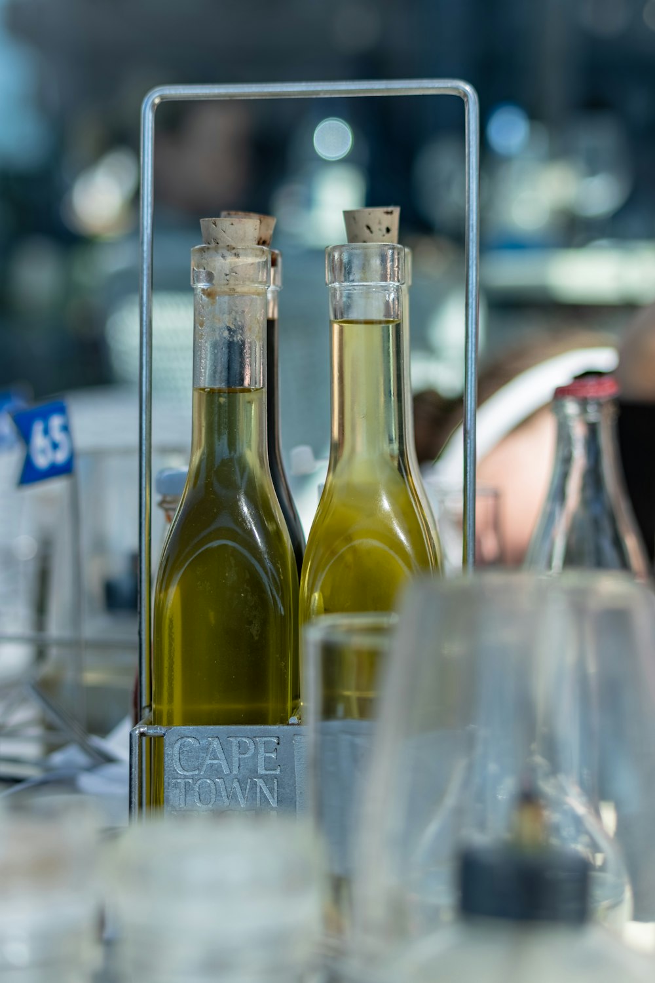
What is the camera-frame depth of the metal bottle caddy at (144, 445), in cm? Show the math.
Edge pixels: (154, 87), (144, 807)
Physical span parallel to the image plane ≈ 26.0 cm
Apparent span = √((154 - 144)² + (807 - 87)²) = 720 px
Focal length ≈ 3030 px
Depth = focal length × physical span / apparent span = 3030 × 26.0 / 720 = 109.4 cm
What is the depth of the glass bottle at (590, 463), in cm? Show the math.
Edge pixels: (599, 373), (586, 568)
Physical span parallel to the image plane ≈ 9.4 cm
Apparent span = √((599 - 586)² + (568 - 373)²) = 195 px
Depth = focal length × physical span / apparent span = 3030 × 9.4 / 195 = 146.1 cm
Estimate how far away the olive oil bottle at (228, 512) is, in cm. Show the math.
Edge pixels: (235, 217), (231, 808)
Physical span parallel to the image plane ≈ 20.8 cm
Apparent span = √((235 - 231)² + (808 - 217)²) = 591 px
Depth = focal length × physical span / apparent span = 3030 × 20.8 / 591 = 106.6 cm
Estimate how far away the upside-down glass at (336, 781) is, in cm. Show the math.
Edge pixels: (383, 614), (331, 935)
Physical span parallel to the image plane ≈ 10.3 cm
Apparent span = √((383 - 331)² + (935 - 614)²) = 325 px
Depth = focal length × physical span / apparent span = 3030 × 10.3 / 325 = 96.0 cm
